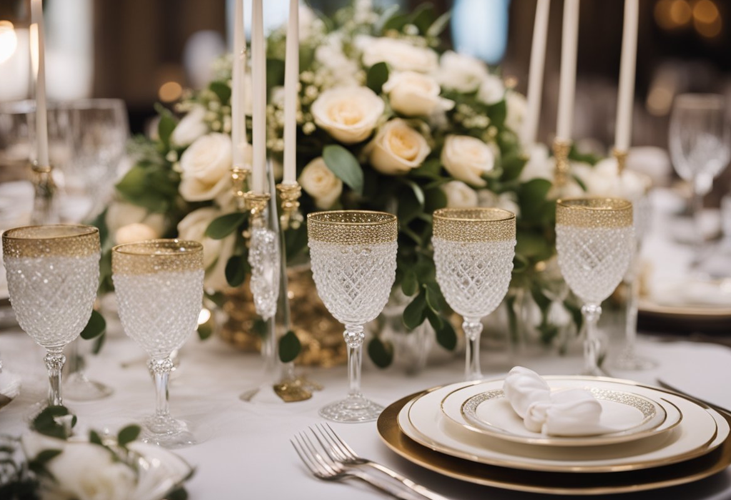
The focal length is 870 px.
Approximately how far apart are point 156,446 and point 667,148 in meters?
7.68

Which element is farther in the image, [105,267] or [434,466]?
[105,267]

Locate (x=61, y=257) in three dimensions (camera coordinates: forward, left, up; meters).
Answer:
(1.11, 0.39, -0.01)

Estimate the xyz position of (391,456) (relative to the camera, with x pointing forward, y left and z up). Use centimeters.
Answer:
(109, -3, -26)

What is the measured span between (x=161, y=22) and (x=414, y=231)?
7451mm

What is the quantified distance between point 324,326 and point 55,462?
69 cm

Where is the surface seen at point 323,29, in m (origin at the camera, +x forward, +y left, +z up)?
(1.79, 0.09, 0.45)

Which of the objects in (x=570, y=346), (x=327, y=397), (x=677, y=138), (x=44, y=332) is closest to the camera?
(x=44, y=332)

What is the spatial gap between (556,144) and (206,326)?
0.73 meters

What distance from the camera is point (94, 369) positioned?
1.49 meters

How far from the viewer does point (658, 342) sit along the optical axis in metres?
1.65

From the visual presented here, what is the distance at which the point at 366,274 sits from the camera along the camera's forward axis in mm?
1186

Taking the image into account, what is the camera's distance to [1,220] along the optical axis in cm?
197

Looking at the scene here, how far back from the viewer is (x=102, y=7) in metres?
7.95

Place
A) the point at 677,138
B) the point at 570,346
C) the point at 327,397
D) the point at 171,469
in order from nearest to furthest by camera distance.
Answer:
the point at 171,469 < the point at 327,397 < the point at 570,346 < the point at 677,138

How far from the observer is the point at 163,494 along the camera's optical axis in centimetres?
87

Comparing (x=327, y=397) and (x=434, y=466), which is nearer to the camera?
(x=434, y=466)

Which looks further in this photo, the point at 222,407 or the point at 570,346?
the point at 570,346

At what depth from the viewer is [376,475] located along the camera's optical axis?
102cm

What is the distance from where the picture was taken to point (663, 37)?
10660 millimetres

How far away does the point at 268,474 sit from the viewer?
3.41 ft

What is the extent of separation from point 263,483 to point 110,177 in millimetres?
1382

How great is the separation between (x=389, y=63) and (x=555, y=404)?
81 centimetres
